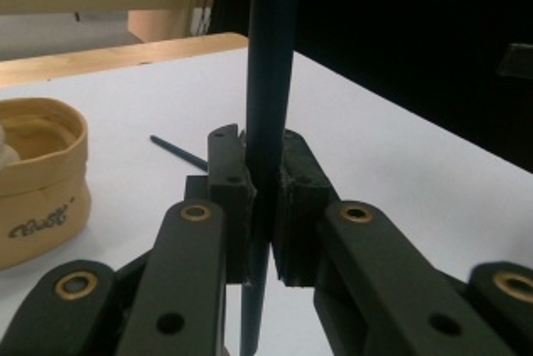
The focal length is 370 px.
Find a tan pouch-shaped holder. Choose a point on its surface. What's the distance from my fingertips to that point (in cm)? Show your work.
Where the fingertips would meet: at (247, 159), depth ≈ 11.2 cm
Tan pouch-shaped holder: at (14, 215), depth ≈ 19.4 cm
Ahead = object depth − fingertip depth = 19.4 − 11.2 = 8.2 cm
Right of the fingertips ≈ -11.7 cm
Down from the fingertips ≈ 3.1 cm
Straight-line distance = √(ahead² + right² + down²) = √(8.2² + (-11.7)² + 3.1²) = 14.6 cm
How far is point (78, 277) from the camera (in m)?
0.062
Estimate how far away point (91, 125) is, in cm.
34.8
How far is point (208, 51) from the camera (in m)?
0.597
